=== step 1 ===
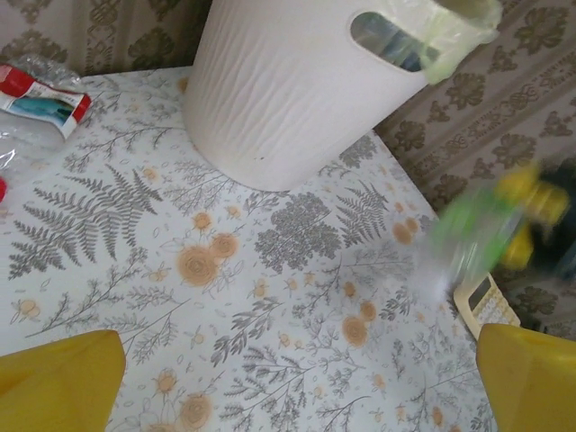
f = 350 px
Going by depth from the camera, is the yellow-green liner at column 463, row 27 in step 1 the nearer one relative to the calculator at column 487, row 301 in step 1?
yes
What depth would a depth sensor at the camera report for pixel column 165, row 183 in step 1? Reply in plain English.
The camera sees pixel column 165, row 183 in step 1 at a depth of 41.2 cm.
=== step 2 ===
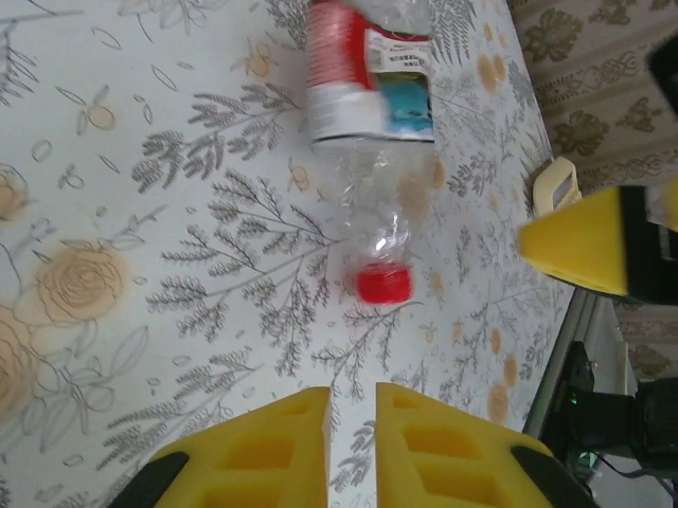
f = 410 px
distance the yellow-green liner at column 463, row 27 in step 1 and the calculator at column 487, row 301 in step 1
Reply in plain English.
The segment joining the yellow-green liner at column 463, row 27 in step 1 and the calculator at column 487, row 301 in step 1 has a length of 49.1 cm.
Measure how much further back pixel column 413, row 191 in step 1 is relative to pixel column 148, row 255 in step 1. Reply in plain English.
Taking pixel column 148, row 255 in step 1 as the reference, pixel column 413, row 191 in step 1 is farther away by 32.2 cm.
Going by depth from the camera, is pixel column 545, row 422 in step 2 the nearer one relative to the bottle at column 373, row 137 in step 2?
no
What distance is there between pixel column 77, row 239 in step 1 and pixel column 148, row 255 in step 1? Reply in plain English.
Pixel column 77, row 239 in step 1 and pixel column 148, row 255 in step 1 are 6.7 cm apart.
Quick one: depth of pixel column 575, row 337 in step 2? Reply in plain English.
Measured from the camera, pixel column 575, row 337 in step 2 is 53.5 cm away.
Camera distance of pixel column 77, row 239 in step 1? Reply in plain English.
The distance from the camera to pixel column 77, row 239 in step 1 is 33.5 cm.
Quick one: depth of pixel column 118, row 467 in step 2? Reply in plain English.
Seen from the camera, pixel column 118, row 467 in step 2 lies at a depth of 15.0 cm.
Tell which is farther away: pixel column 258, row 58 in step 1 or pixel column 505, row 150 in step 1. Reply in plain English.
Between pixel column 505, row 150 in step 1 and pixel column 258, row 58 in step 1, the one that lies farther from the camera is pixel column 505, row 150 in step 1.
